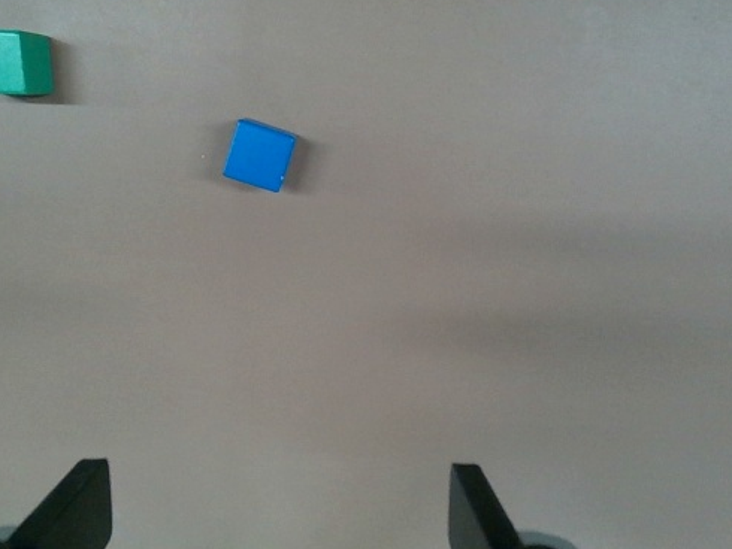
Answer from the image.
Prompt: To approach the green cube near (x=3, y=61) from its side facing toward the gripper, should you come in from the right or left, in the camera's view?
Response: right

Prompt: From the viewpoint of someone facing the lens, which side is the blue cube near (x=259, y=152) on when compared to the green cube near (x=3, y=61), right or left?
Response: left

Prompt: Trimming the image from the top edge downward, which of the green cube near (x=3, y=61) or the blue cube near (x=259, y=152) stays visible longer?
Response: the blue cube

Prompt: From the camera's view, is it false that the blue cube near (x=259, y=152) is to the left of the gripper?
Response: no

